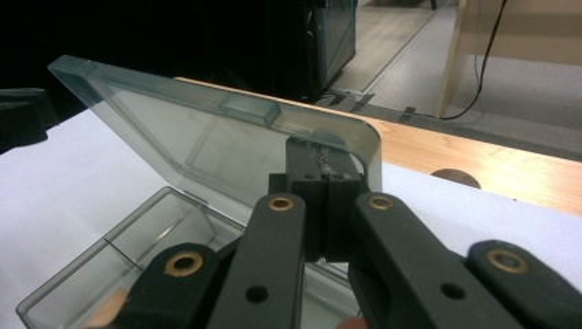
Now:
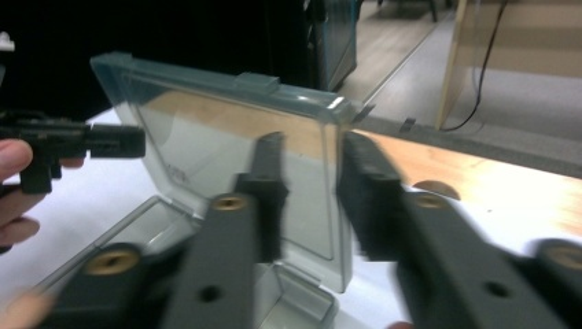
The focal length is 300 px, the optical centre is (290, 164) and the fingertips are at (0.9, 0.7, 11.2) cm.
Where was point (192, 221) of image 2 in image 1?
[208, 211]
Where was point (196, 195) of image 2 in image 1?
[208, 186]
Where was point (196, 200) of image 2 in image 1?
[210, 192]
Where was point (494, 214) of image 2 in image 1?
[520, 202]
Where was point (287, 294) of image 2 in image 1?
[310, 287]
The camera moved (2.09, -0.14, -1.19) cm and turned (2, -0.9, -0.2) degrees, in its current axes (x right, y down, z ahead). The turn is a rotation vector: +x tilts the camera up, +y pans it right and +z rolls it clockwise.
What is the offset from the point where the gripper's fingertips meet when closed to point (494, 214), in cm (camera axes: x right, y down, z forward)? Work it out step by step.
In image 1: (520, 202)
Lens distortion: small
Without the rotation = (520, 202) rotated by (-2, 0.9, 0.2) degrees = (529, 214)
Disparity in x = 529 - 494 = 35 px
Pixels from centre = 529 - 290 = 239 px
Depth = (focal length * move right - pixels from centre * move ahead) / disparity = (300 * 2.09 - 239 * (-1.19)) / 35 = (627 - (-284.41)) / 35 = 911.41 / 35 = 26.0 cm
Right of the camera ~ 17.9 cm
Down from the camera ~ 4.4 cm
From the fingertips = (right, down, depth) - fingertips = (17.9, 4.4, 26.0) - (0.9, 0.7, 11.2) = (17.0, 3.7, 14.8) cm
Would closing now pinch that exact spot? no
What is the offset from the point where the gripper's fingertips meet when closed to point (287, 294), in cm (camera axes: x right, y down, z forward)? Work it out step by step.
In image 1: (310, 287)
Lens distortion: small
Without the rotation = (310, 287) rotated by (-2, 0.9, 0.2) degrees = (315, 300)
Disparity in x = 315 - 287 = 28 px
Pixels from centre = 315 - 290 = 25 px
Depth = (focal length * move right - pixels from centre * move ahead) / disparity = (300 * 2.09 - 25 * (-1.19)) / 28 = (627 - (-29.75)) / 28 = 656.75 / 28 = 23.5 cm
Right of the camera = (x - centre x) * depth / focal length = (287 - 290) * 23.5 / 300 = -0.2 cm
Down from the camera = (y - centre y) * depth / focal length = (294 - 164) * 23.5 / 300 = 10.2 cm
From the fingertips = (right, down, depth) - fingertips = (-0.2, 10.2, 23.5) - (0.9, 0.7, 11.2) = (-1.1, 9.5, 12.3) cm
Would closing now pinch that exact spot? no
